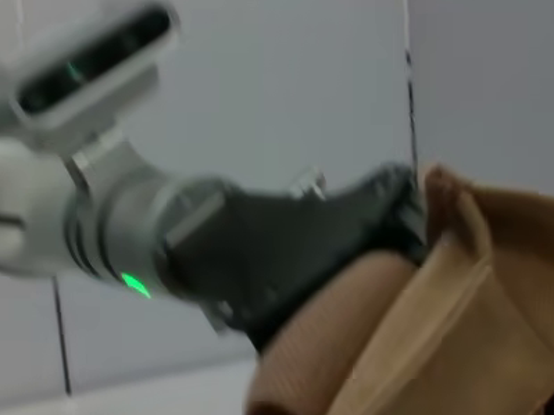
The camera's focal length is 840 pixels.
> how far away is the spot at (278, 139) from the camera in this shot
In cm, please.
88.1 centimeters.
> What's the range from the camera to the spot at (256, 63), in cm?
86.2 centimeters.
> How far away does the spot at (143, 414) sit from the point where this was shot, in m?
0.800 meters.
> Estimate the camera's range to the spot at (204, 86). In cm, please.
85.0 centimeters.
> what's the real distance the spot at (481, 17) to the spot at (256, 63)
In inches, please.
8.9 inches.
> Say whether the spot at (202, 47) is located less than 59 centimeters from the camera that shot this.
No.
